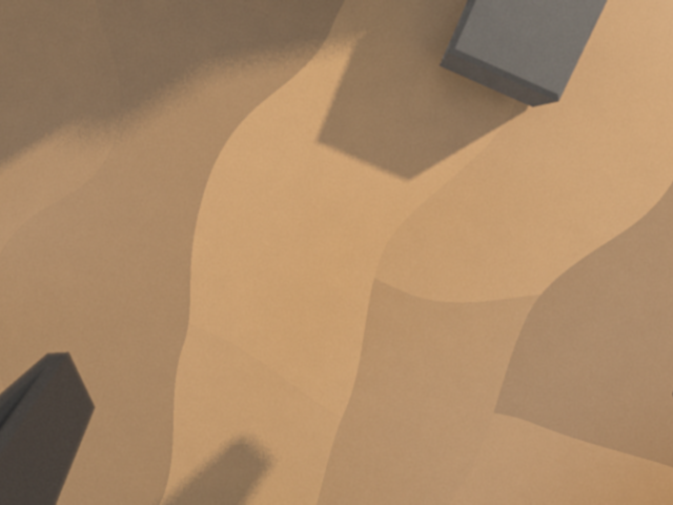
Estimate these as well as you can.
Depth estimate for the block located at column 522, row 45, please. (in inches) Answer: The camera is 5.0 inches from the block located at column 522, row 45.
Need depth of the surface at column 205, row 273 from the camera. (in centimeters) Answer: Somewhere near 17.4 centimeters.
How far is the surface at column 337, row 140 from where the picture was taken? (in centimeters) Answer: The surface at column 337, row 140 sits about 16.3 centimeters away.
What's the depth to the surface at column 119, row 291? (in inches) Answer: Roughly 7.0 inches from the viewpoint.
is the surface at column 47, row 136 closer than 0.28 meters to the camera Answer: yes
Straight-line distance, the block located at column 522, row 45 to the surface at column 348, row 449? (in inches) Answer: Roughly 5.0 inches.
